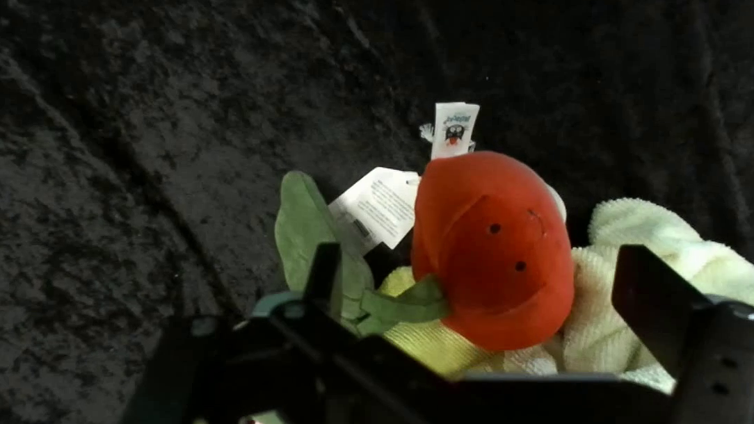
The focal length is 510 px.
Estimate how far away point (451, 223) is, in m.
0.200
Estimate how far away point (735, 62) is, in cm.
23.7
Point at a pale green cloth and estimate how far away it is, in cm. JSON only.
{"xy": [638, 223], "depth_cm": 23.1}
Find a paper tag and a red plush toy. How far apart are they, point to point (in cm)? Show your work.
Paper tag: pixel (382, 206), depth ≈ 26.8 cm
Red plush toy: pixel (493, 251), depth ≈ 19.2 cm
Difference across the image ≈ 4.5 cm
Depth difference = 26.8 - 19.2 = 7.6 cm
Total distance = sqrt(difference across the image^2 + depth difference^2) = sqrt(4.5^2 + 7.6^2) = 8.8 cm
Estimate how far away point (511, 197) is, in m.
0.195
